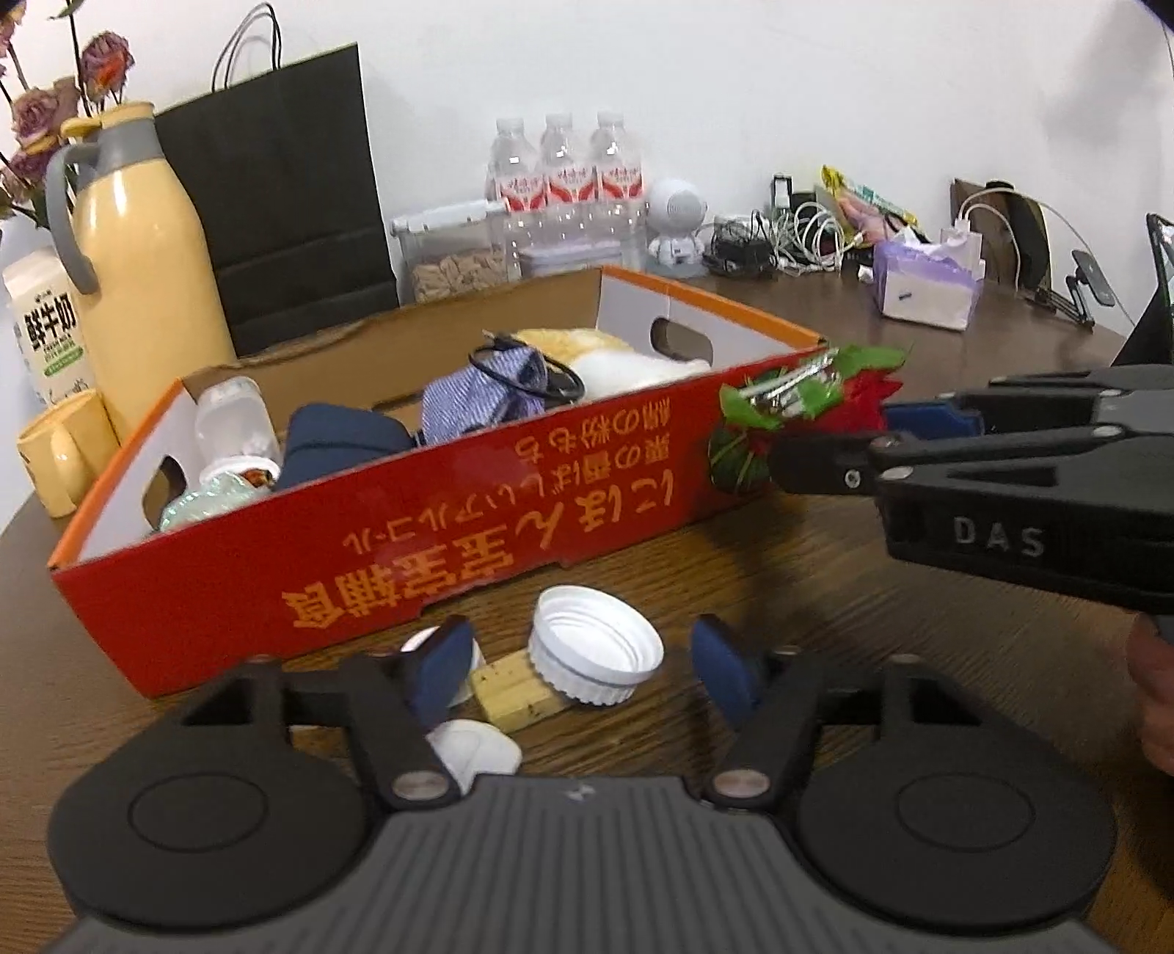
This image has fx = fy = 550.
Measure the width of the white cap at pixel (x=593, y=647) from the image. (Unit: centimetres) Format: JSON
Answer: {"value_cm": 4}
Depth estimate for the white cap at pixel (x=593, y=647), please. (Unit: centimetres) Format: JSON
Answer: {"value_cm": 15}
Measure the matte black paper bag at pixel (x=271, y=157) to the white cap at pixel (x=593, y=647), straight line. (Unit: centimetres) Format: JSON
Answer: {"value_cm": 54}
